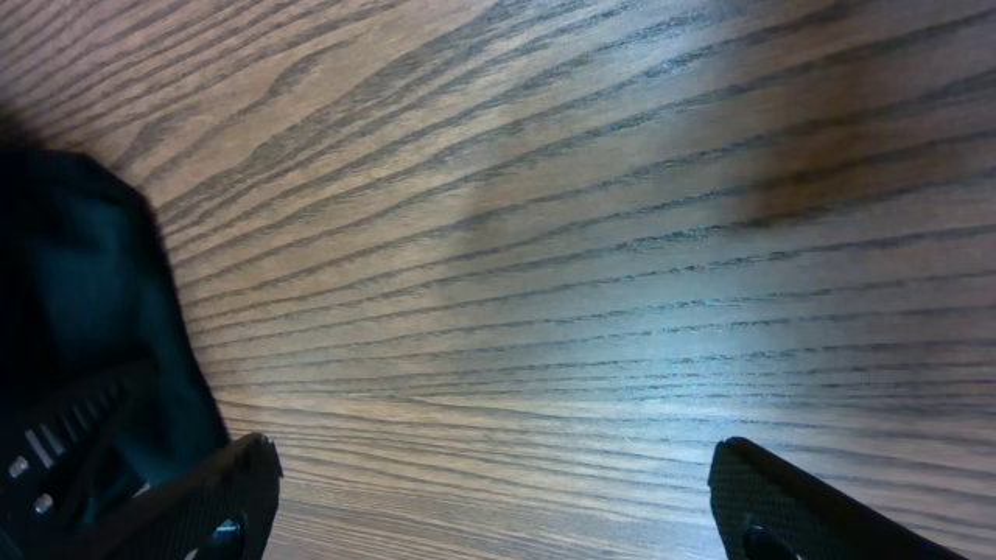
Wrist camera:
**Question:** Please estimate the fingertips' distance from the dark fabric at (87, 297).
a) 7 cm b) 12 cm c) 21 cm
**Answer:** c

